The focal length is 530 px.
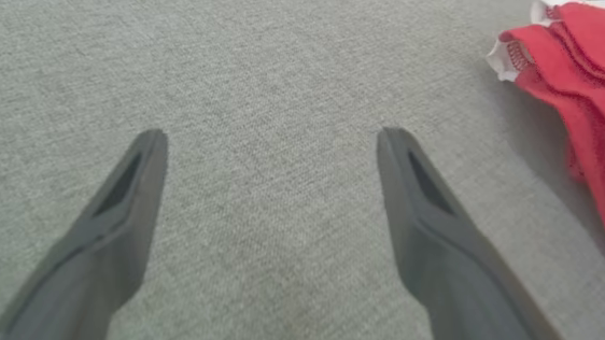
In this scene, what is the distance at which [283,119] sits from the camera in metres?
0.177

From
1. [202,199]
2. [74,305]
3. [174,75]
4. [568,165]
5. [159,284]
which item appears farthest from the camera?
[568,165]

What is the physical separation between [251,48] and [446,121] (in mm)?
81

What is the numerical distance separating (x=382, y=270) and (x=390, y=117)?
0.069 meters

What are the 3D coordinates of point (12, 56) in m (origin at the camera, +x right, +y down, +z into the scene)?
(-0.097, -0.038, 0.164)

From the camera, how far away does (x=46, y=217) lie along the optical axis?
0.126 meters

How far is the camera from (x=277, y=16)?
0.227m

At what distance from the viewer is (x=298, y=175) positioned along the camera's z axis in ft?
0.525

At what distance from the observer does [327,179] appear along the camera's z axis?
0.163 meters

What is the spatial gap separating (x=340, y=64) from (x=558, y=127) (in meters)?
0.096

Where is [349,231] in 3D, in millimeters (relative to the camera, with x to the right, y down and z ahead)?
(13, 18, 151)

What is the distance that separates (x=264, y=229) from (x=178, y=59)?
0.258ft

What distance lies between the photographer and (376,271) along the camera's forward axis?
14.5cm

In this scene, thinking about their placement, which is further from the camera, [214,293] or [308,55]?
[308,55]

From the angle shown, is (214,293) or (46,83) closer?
(214,293)

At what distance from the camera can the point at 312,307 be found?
0.431 ft

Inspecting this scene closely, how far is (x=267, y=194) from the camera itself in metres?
0.152

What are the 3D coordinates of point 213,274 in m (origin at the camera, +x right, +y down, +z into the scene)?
(-0.022, 0.026, 0.129)

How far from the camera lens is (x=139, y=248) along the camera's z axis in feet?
0.279

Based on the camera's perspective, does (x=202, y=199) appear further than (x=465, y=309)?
Yes

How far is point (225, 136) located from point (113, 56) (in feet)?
0.175

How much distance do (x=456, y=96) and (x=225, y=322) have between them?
5.65 inches

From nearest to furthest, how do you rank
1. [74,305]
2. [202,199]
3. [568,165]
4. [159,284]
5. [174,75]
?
[74,305] → [159,284] → [202,199] → [174,75] → [568,165]
